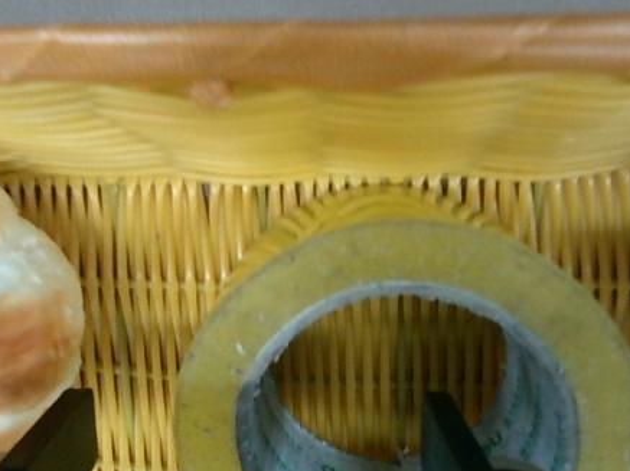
from the camera's view, the tape is, relative to the tray located at 289,51, on the right.
The way the tape must go, vertically in the frame, to land at the tray located at 289,51 is up.
